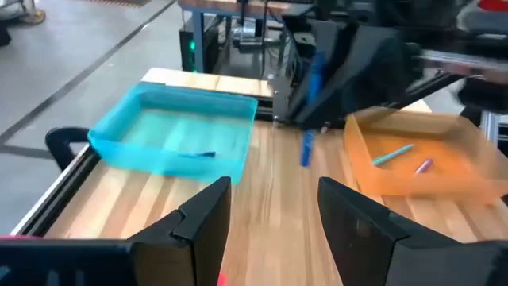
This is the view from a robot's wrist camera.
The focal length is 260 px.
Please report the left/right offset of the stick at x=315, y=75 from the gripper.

Something like 3.3 centimetres right.

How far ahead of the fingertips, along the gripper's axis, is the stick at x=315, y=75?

Roughly 9.8 centimetres ahead of the tips.

